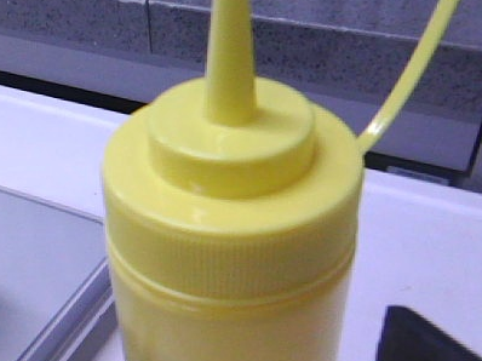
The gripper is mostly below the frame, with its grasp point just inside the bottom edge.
Measured at the fingertips, my distance to the bottle is 0.02 meters.
